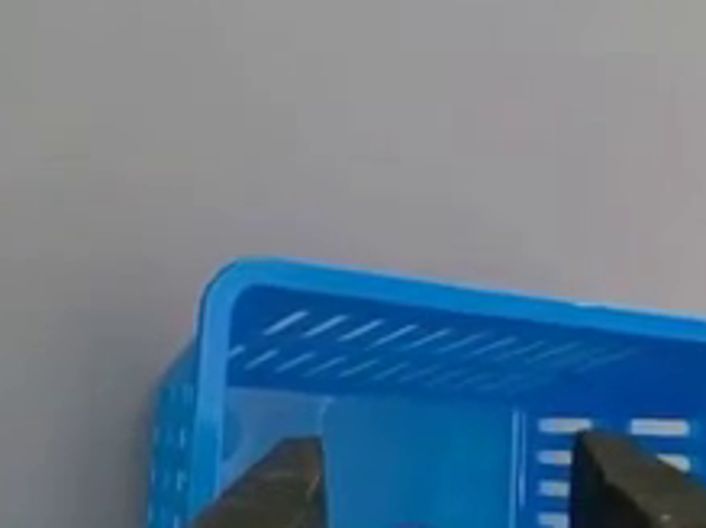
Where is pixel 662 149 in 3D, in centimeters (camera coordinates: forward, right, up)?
(27.4, 8.0, 2.9)

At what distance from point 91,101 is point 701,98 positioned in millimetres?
166

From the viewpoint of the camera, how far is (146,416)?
198 mm

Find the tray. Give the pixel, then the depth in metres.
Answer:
[656,387], 0.209 metres

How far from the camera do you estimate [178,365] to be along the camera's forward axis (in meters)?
0.180

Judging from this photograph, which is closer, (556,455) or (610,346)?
(610,346)

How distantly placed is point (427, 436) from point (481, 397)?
1.5cm

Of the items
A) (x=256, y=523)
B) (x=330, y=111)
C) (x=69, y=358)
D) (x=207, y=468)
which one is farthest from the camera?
(x=330, y=111)

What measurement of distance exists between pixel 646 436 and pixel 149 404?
0.101m

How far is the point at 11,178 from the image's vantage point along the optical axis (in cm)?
19.2

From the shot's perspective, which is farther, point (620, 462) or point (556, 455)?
point (556, 455)

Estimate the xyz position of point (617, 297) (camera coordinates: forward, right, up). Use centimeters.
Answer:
(26.0, 6.6, -0.9)

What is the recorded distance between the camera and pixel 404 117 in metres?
0.236

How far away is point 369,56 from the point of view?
0.233m

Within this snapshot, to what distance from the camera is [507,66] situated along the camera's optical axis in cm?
25.2

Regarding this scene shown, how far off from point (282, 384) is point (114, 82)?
6.7 cm

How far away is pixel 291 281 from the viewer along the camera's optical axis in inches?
6.04

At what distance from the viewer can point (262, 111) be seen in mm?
219
